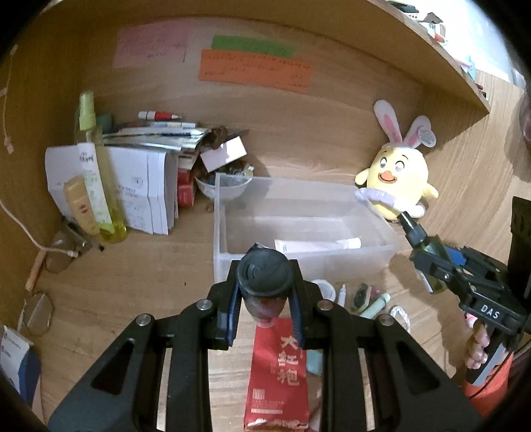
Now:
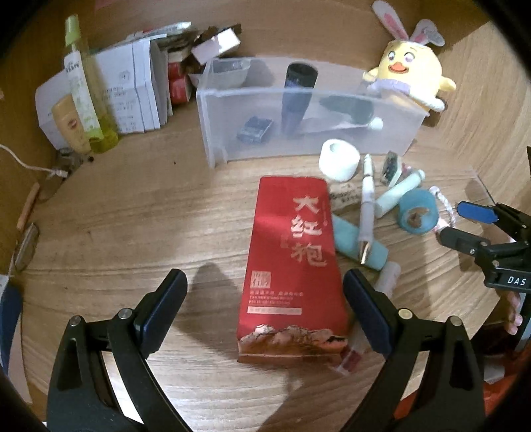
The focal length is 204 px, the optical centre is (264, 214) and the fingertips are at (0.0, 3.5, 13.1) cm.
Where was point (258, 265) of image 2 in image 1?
[256, 385]
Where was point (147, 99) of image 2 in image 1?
[159, 210]
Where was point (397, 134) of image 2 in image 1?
[373, 256]
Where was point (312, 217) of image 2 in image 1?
[293, 352]
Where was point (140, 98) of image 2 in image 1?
[152, 206]
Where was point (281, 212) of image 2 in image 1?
[272, 347]
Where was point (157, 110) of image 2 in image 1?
[166, 219]
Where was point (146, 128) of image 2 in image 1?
[155, 232]
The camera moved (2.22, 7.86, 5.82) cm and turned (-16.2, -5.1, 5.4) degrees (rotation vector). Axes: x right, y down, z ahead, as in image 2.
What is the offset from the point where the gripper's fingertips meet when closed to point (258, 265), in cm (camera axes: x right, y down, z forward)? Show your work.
Same point in image 1: (256, 385)
Lens distortion: too large to triangulate
Depth ≈ 11.0 cm
Right of the camera = (x - centre x) · depth / focal length = (258 - 264) · 11.0 / 204 = -0.3 cm
Down from the camera = (y - centre y) · depth / focal length = (265 - 214) · 11.0 / 204 = 2.8 cm
Offset = (right, down, depth) - fingertips = (-0.3, 2.8, 11.0) - (0.0, 3.5, 13.1) = (-0.3, -0.7, -2.1) cm
Between the fingers? maybe
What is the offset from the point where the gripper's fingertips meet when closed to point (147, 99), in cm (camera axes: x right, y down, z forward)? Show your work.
Same point in image 1: (159, 210)
Lens distortion: too large to triangulate
Depth ≈ 19.6 cm
Right of the camera ≈ -14.8 cm
Down from the camera ≈ -14.4 cm
Offset = (right, down, depth) - fingertips = (-14.8, -14.4, 19.6) - (0.0, 3.5, 13.1) = (-14.8, -17.9, 6.5) cm
Between the fingers? no
